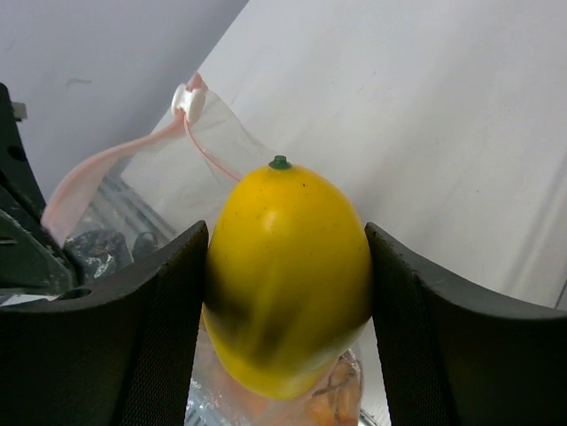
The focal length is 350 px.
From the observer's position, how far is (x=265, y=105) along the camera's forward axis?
53.2cm

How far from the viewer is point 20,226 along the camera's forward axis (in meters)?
0.154

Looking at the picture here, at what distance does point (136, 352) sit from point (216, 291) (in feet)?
0.137

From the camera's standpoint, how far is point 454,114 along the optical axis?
15.28 inches

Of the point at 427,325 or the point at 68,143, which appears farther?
the point at 68,143

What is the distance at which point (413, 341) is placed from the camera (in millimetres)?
94

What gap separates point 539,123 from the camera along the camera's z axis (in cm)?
34.4

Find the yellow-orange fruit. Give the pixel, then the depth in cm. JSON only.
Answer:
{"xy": [288, 267], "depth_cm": 10.7}

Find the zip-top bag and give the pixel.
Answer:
(208, 163)

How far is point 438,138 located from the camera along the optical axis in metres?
0.386

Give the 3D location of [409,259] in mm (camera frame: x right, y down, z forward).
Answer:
(40, 14, 113)

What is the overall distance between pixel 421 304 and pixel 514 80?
0.389 m

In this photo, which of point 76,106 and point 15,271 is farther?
point 76,106

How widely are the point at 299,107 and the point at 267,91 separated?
75 mm

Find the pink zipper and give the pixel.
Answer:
(102, 169)

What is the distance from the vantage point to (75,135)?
0.575 meters

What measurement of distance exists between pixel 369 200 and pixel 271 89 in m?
0.259

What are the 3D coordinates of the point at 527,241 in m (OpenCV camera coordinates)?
(0.217, 0.024, 0.310)

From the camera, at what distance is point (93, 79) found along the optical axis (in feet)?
1.817

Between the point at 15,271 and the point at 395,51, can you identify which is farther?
the point at 395,51
